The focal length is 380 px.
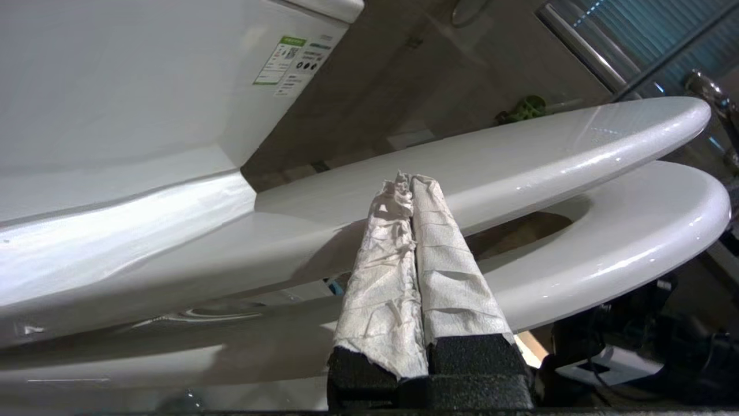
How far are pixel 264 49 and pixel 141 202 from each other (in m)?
0.231

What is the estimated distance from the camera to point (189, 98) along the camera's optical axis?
1.253 feet

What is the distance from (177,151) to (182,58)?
0.478 feet

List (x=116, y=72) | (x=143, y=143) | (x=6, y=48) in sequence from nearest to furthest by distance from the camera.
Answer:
(x=6, y=48), (x=116, y=72), (x=143, y=143)

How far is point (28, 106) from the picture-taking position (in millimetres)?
263

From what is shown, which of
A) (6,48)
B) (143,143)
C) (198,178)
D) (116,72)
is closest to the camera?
(6,48)

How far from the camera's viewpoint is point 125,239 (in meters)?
0.386

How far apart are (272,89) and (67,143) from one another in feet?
0.787

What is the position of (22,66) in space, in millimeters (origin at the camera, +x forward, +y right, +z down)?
(240, -227, -95)

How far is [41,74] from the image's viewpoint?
0.827 ft

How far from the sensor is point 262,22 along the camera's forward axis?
1.210 ft

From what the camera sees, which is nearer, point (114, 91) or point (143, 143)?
point (114, 91)

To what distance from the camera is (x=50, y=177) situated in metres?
0.330

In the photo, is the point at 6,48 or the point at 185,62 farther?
the point at 185,62

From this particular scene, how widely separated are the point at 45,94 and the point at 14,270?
15.7cm

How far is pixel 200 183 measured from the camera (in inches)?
20.51

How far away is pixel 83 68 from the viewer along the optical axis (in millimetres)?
271

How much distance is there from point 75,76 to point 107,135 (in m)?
0.079

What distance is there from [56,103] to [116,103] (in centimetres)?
4.6

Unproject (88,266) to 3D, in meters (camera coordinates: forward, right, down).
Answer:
(0.342, -0.263, 0.049)

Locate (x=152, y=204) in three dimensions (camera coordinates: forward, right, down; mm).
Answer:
(445, -263, -10)

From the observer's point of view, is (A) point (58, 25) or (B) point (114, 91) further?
(B) point (114, 91)

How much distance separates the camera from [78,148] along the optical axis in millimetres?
328
